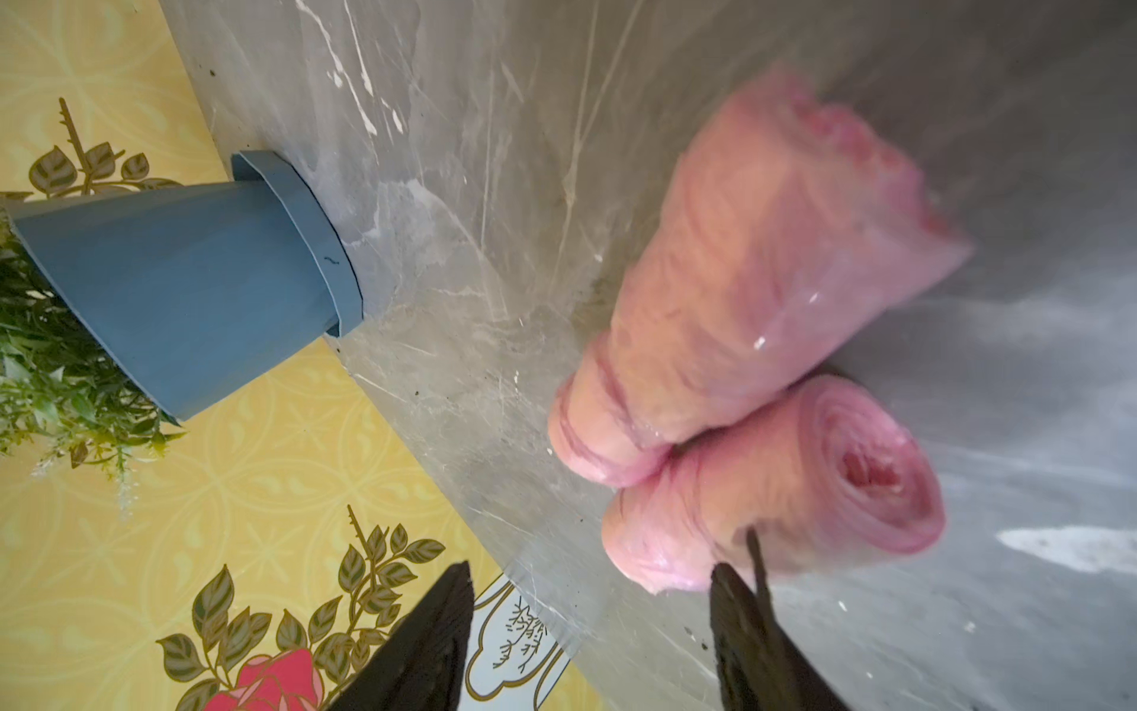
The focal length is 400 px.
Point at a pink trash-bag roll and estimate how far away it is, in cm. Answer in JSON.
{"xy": [815, 472], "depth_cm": 7.6}
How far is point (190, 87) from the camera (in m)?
0.376
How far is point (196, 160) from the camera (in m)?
0.396
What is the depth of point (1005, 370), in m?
0.075
